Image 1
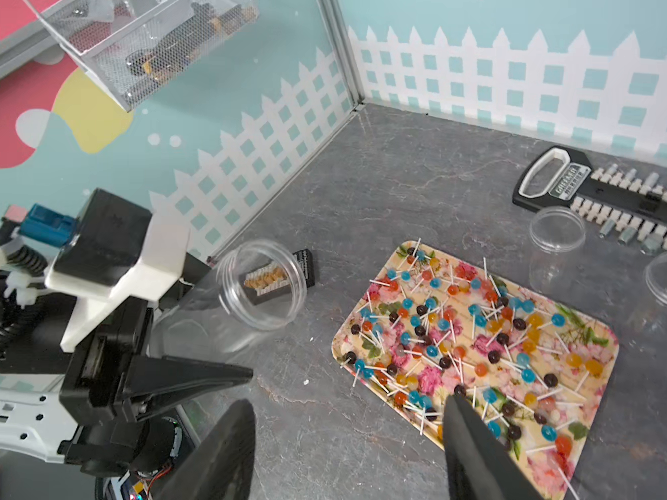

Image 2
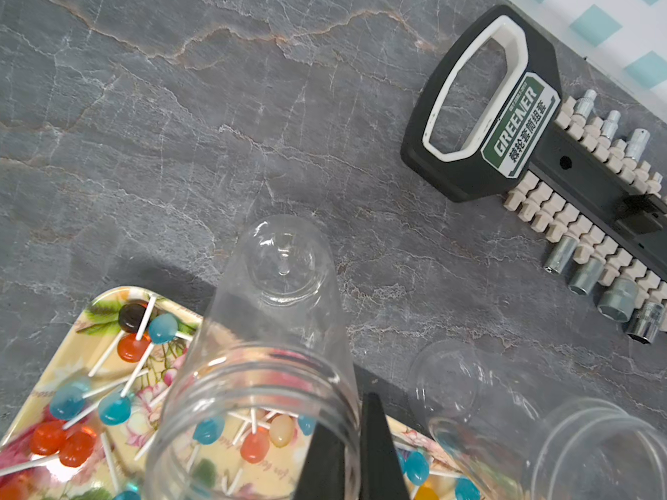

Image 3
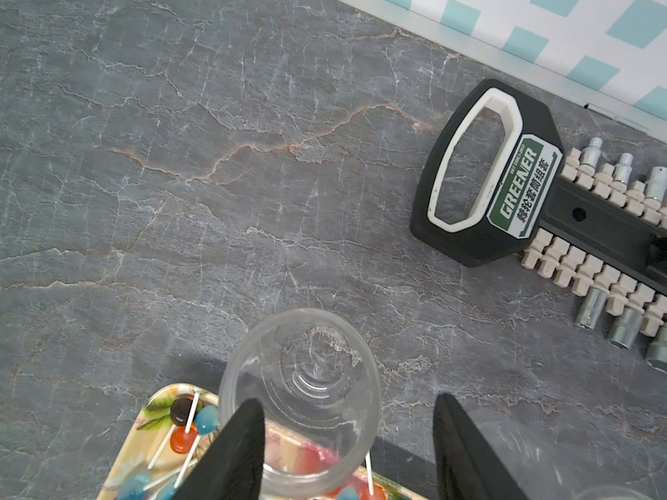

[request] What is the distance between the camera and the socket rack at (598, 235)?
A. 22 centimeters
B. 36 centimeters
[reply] A
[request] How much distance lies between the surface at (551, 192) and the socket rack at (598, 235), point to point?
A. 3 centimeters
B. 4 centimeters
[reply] B
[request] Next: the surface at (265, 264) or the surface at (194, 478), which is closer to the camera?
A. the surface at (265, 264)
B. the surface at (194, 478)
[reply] B
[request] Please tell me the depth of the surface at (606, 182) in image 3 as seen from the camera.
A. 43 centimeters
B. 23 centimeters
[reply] B
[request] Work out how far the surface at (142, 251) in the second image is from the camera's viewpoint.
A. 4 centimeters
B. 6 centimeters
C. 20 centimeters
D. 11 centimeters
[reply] C
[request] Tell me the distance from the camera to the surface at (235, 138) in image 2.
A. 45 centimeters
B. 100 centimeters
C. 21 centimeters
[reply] C
